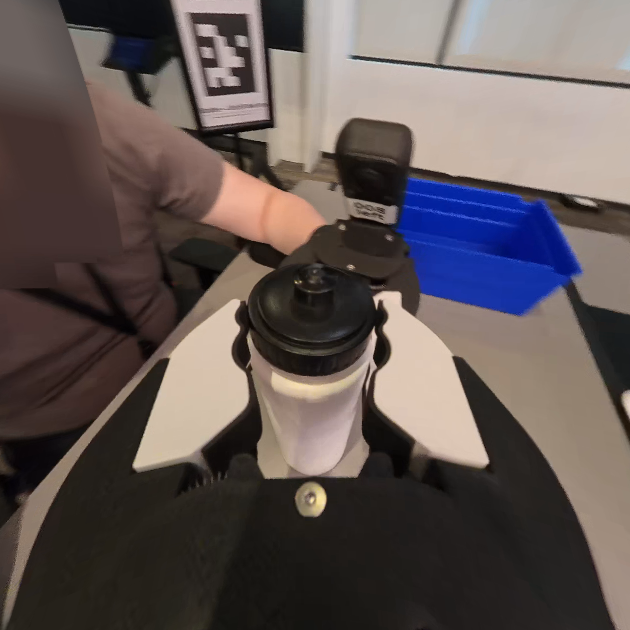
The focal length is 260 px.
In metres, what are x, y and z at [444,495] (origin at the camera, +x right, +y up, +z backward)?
(0.025, -0.035, -0.052)

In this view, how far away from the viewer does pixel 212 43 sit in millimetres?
652

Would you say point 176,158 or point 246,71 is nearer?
point 176,158

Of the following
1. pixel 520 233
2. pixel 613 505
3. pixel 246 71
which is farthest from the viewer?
pixel 246 71

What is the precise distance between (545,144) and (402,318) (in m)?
3.09

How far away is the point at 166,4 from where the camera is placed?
576 mm

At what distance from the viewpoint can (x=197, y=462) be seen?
0.200 feet

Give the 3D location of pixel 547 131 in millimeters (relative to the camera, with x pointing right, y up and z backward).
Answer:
(1852, 1460, -2103)

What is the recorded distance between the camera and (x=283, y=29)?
1.05 meters

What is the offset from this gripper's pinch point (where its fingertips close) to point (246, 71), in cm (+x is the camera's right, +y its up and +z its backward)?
(-18.6, 65.9, -57.6)

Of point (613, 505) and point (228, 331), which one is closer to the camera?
point (228, 331)

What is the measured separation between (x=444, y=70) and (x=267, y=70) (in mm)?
2098

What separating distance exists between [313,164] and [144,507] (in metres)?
2.92

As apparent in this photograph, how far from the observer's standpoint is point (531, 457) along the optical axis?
6.1 cm

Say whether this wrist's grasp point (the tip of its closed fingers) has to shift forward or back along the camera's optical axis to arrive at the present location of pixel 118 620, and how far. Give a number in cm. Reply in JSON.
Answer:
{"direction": "back", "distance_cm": 10.8}

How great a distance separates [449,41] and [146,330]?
2864 mm

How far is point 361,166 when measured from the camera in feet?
0.51

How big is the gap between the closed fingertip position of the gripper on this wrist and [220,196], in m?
0.35

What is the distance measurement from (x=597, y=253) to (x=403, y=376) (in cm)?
73.0

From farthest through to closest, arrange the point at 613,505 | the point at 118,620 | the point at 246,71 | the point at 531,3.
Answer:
the point at 531,3, the point at 246,71, the point at 613,505, the point at 118,620

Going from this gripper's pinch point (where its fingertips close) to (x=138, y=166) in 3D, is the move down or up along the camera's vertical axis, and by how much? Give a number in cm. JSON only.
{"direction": "up", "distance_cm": 18.2}

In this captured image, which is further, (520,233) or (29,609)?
(520,233)

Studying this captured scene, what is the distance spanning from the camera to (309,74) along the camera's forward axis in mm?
2013

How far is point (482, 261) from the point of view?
36.2 cm

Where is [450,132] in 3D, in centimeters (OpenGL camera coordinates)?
(117.1, 158.2, -228.6)

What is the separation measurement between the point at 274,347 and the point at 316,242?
0.13 m

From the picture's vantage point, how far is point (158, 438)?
0.214ft
